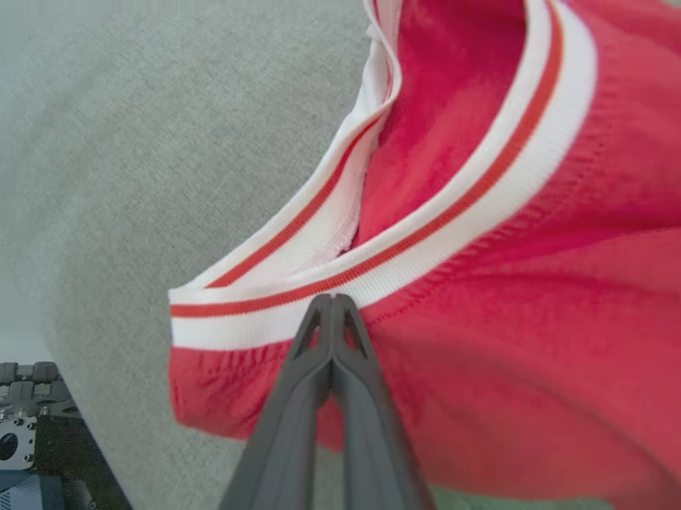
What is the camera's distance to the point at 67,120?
186 millimetres

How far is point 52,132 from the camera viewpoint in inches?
7.39

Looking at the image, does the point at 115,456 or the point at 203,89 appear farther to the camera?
the point at 203,89

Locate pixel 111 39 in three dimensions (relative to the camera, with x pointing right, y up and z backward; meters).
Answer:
(-0.136, 0.128, -0.198)

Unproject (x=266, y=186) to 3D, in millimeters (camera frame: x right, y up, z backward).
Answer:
(-29, 27, -137)

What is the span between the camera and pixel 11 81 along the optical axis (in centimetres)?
21.6

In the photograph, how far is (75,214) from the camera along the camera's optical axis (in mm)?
165

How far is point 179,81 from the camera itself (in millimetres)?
169

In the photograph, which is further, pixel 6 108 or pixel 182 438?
pixel 6 108

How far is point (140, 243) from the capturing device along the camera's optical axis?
0.487 ft

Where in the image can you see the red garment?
[557, 282]

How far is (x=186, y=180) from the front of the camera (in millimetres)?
150

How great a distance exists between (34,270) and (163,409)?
0.343 ft

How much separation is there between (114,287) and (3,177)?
0.398 feet

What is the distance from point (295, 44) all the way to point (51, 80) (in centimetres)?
16.3

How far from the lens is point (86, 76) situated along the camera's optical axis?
193mm

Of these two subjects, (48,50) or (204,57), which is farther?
(48,50)

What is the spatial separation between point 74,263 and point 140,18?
14.5 cm
